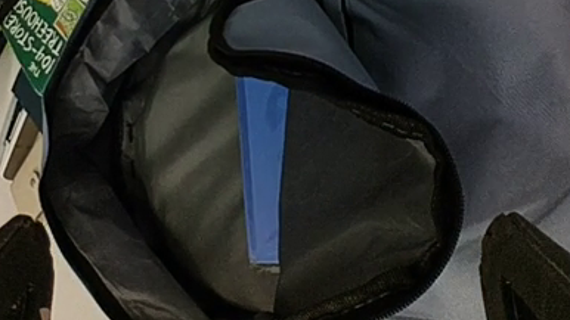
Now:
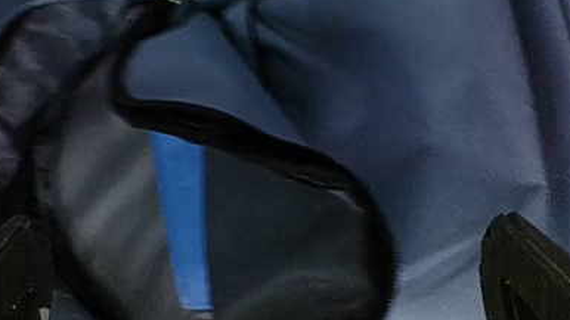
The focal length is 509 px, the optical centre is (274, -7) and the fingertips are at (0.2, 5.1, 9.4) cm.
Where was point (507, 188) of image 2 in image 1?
[566, 160]
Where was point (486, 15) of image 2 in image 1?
out of view
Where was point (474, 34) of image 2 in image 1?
[546, 16]
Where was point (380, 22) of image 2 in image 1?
[461, 0]
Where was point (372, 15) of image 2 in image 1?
out of view
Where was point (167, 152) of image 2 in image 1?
[252, 111]
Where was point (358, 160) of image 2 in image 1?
[435, 120]
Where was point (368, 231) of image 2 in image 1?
[439, 183]
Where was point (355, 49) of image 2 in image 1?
[436, 24]
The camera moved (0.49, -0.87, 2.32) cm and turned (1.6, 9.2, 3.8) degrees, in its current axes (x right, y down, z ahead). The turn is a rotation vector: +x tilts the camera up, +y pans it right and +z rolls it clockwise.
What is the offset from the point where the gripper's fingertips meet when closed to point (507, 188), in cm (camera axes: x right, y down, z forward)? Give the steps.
Match in image 1: (566, 160)
Lens distortion: large, but it mostly cancels out here
Without the rotation = (566, 160) rotated by (-1.6, -9.2, -3.8) degrees = (478, 147)
Disparity in y = 147 − 188 = -41 px
Pixels from centre = 147 − (-7) = 154 px
Depth = (focal length × move down − pixels from centre × move ahead) / disparity = (509 × (-0.87) − 154 × 2.32) / (-41) = (-442.83 − 357.28) / (-41) = -800.11 / (-41) = 19.5 cm
Right of the camera ≈ 10.1 cm
Down from the camera ≈ 8.5 cm
From the fingertips = (right, down, depth) − fingertips = (10.1, 8.5, 19.5) − (0.2, 5.1, 9.4) = (9.9, 3.4, 10.1) cm
If I closed now, would that point be between the fingertips? no
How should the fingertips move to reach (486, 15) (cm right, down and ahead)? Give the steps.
Match in image 1: out of view, so can't triangulate
Depth by eye ≈ 21.7 cm
Right of the camera ≈ 9.6 cm
Down from the camera ≈ 1.0 cm
From the fingertips = (right, down, depth) − fingertips = (9.6, 1.0, 21.7) − (0.2, 5.1, 9.4) = (9.4, -4.1, 12.3) cm
If I closed now, would that point be between the fingertips? no
